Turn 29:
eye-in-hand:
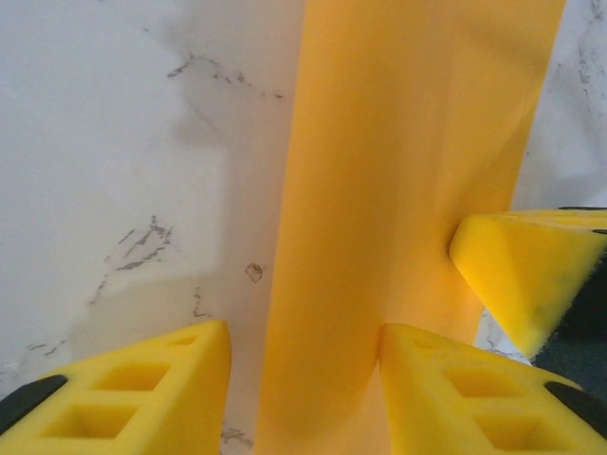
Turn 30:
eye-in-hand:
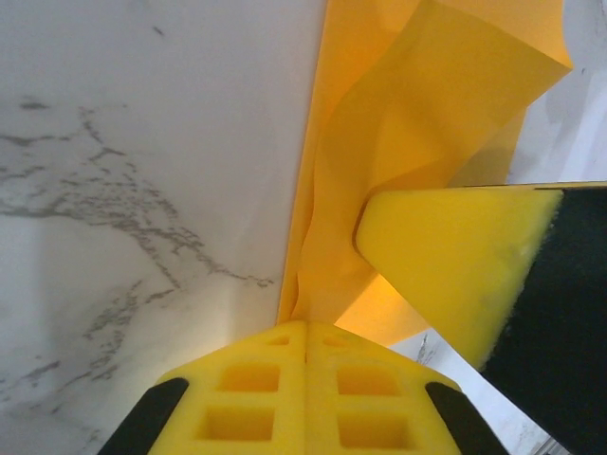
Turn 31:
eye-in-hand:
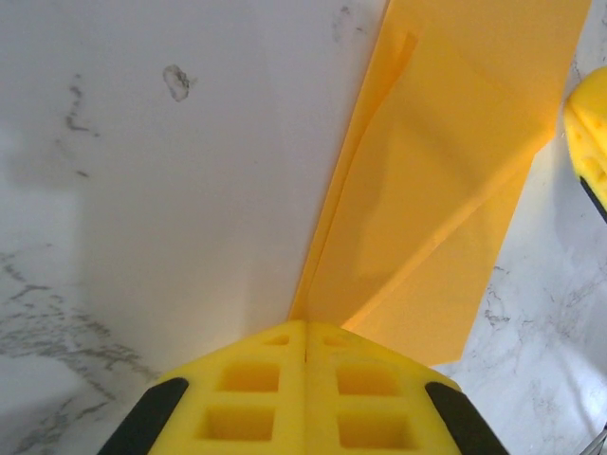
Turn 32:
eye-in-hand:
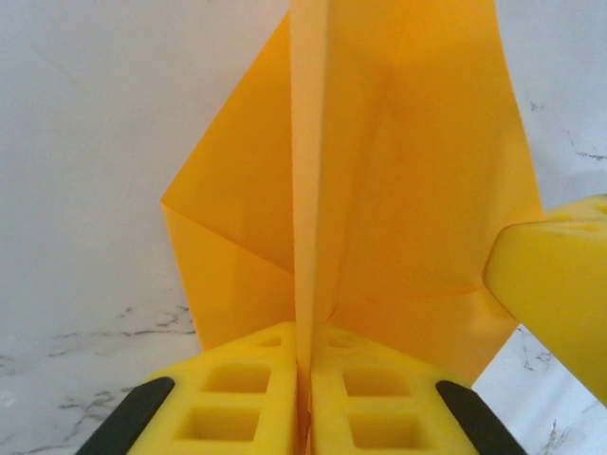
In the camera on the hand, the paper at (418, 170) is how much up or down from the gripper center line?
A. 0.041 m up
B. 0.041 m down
A
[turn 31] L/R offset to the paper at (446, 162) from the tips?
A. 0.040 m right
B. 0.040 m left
A
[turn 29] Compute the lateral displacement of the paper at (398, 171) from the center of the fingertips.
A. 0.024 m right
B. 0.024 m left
A
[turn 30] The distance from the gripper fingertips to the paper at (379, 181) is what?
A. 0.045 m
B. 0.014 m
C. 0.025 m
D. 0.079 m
A
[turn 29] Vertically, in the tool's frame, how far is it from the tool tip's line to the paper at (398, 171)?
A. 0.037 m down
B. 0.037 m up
B
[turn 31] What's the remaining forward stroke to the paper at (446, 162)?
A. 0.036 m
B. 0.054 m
A
